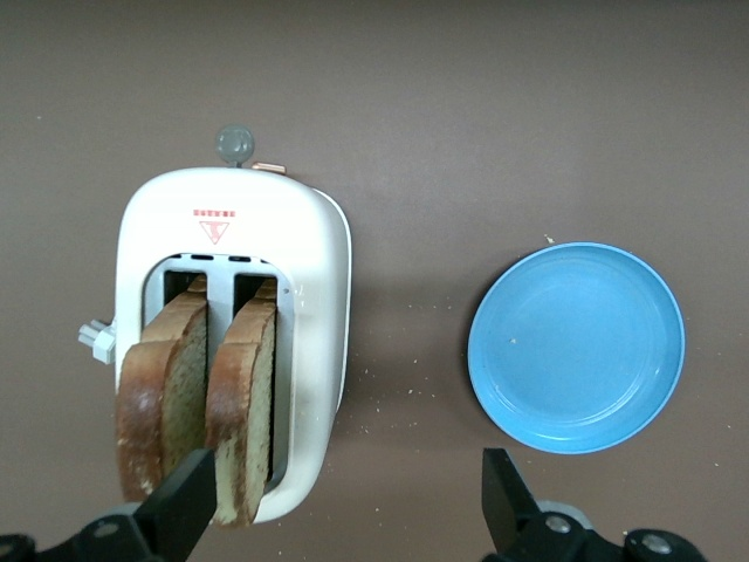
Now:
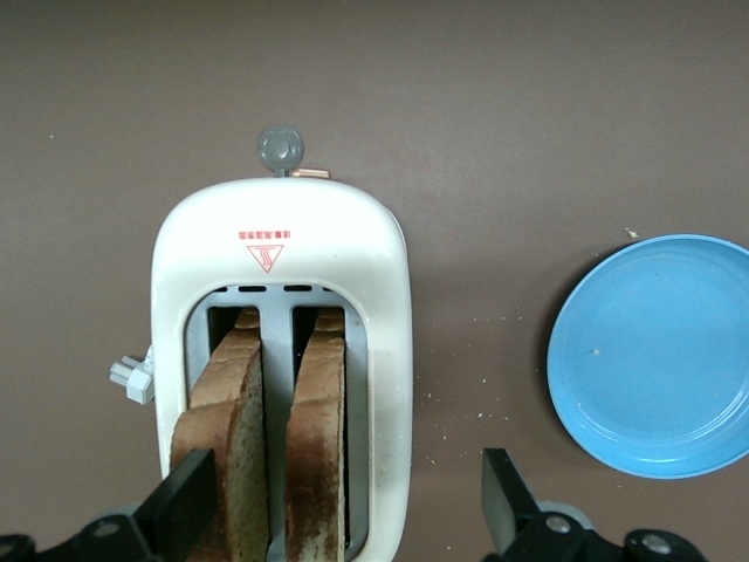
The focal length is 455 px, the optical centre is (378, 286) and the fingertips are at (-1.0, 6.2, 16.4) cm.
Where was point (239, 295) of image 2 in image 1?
[191, 262]
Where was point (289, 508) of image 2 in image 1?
[209, 417]
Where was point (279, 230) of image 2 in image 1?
[226, 210]
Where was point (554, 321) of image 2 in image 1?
[476, 311]
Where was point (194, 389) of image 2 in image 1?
[145, 329]
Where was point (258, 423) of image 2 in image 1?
[199, 367]
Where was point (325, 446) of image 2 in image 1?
[241, 373]
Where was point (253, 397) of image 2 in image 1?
[195, 344]
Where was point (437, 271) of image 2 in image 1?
[378, 261]
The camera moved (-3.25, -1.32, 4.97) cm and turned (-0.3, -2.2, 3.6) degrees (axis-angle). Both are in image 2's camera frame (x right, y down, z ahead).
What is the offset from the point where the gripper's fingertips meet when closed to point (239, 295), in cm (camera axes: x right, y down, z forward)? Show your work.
Match in image 1: (191, 262)
Lens distortion: small
With the camera's turn undone = (191, 262) rotated by (0.3, 2.2, -3.6) degrees = (210, 271)
Disparity in x = 210 - 239 = -29 px
Pixels from centre = 210 - 378 = -168 px
Depth = (focal length * move right - pixels from centre * move ahead) / disparity = (455 * (-3.25) - (-168) * 4.97) / (-29) = (-1478.75 - (-834.96)) / (-29) = -643.79 / (-29) = 22.2 cm
Right of the camera = (x - centre x) * depth / focal length = (239 - 378) * 22.2 / 455 = -6.8 cm
Down from the camera = (y - centre y) * depth / focal length = (295 - 286) * 22.2 / 455 = 0.4 cm
From the fingertips = (right, down, depth) - fingertips = (-6.8, 0.4, 22.2) - (-1.0, 6.2, 16.4) = (-5.8, -5.8, 5.8) cm
Would closing now pinch that exact spot? no
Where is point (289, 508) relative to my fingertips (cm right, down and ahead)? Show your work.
Match in image 1: (209, 417)
Lens distortion: small
With the camera's turn undone = (209, 417) rotated by (0.3, 2.2, -3.6) degrees = (237, 422)
Disparity in y = 422 - 508 = -86 px
Pixels from centre = 422 - 286 = 136 px
Depth = (focal length * move down - pixels from centre * move ahead) / disparity = (455 * (-1.32) - 136 * 4.97) / (-86) = (-600.6 - 675.92) / (-86) = -1276.52 / (-86) = 14.8 cm
Right of the camera = (x - centre x) * depth / focal length = (289 - 378) * 14.8 / 455 = -2.9 cm
Down from the camera = (y - centre y) * depth / focal length = (508 - 286) * 14.8 / 455 = 7.2 cm
From the fingertips = (right, down, depth) - fingertips = (-2.9, 7.2, 14.8) - (-1.0, 6.2, 16.4) = (-1.9, 1.0, -1.6) cm
Would closing now pinch that exact spot? yes
